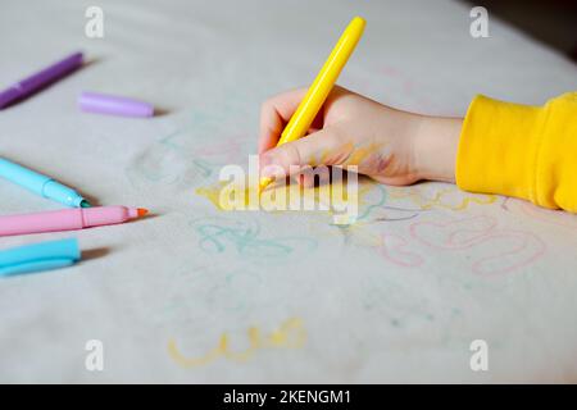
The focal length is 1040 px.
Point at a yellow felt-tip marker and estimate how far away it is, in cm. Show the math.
Location: (321, 87)
Edge pixels: (259, 190), (362, 18)
Apparent span = √((362 − 259)² + (190 − 18)²) = 200 px
Real span ≈ 12.0 cm
Depth = focal length × real span / apparent span = 1040 × 12.0 / 200 = 62.4 cm
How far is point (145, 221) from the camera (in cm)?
59.2
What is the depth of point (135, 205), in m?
0.606
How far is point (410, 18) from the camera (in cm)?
84.2
